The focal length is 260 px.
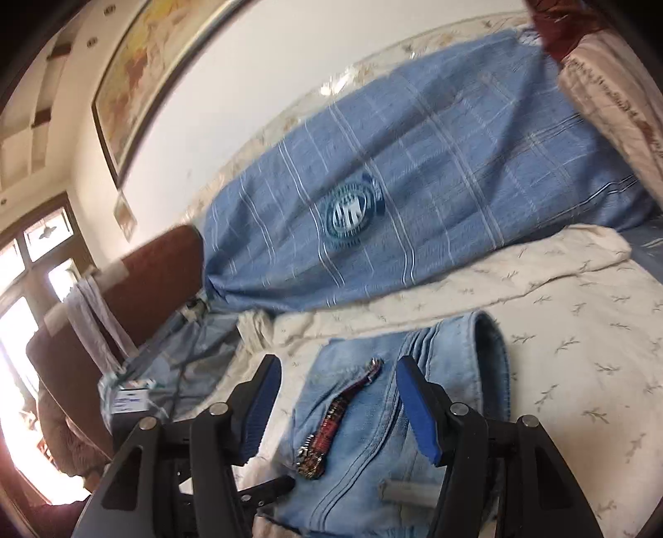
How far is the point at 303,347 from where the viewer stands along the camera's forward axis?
0.487 meters

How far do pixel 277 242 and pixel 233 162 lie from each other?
55.4 cm

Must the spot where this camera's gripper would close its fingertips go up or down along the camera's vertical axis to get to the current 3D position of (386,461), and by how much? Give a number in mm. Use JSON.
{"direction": "down", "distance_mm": 75}

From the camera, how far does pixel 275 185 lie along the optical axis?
0.573 meters

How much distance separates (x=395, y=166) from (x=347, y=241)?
17.4 centimetres

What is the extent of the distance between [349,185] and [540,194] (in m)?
0.364

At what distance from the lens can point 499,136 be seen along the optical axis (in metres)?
0.305

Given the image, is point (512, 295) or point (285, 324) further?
point (285, 324)

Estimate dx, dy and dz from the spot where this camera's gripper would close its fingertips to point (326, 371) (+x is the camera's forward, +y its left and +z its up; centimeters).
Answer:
(12.4, 1.1, -4.5)

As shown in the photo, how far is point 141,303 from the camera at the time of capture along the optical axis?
0.789 m

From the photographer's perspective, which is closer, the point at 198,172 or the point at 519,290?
the point at 519,290

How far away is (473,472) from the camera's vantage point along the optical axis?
47 mm

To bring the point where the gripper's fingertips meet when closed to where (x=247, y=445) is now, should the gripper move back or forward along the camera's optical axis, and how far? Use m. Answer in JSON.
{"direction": "back", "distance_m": 0.062}

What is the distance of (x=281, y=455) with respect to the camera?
7.86 inches

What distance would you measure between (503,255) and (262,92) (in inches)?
36.64

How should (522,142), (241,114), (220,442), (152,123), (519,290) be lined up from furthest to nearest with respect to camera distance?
1. (152,123)
2. (241,114)
3. (522,142)
4. (519,290)
5. (220,442)

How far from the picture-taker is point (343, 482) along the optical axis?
13.8 centimetres

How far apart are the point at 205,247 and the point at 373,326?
60.8 cm

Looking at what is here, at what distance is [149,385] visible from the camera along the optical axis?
0.446m

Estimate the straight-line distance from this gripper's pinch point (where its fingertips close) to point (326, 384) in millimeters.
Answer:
118

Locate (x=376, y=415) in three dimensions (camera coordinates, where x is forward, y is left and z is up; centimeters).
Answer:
(17.9, -3.1, -9.5)

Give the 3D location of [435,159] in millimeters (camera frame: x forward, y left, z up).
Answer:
(390, -179, 239)

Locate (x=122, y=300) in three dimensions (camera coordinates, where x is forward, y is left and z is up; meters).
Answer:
(0.718, 0.820, -0.032)

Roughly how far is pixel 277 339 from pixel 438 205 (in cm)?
43.8

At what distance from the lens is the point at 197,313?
2.333 feet

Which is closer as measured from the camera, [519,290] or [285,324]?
[519,290]

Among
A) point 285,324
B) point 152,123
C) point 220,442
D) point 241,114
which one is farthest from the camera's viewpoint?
point 152,123
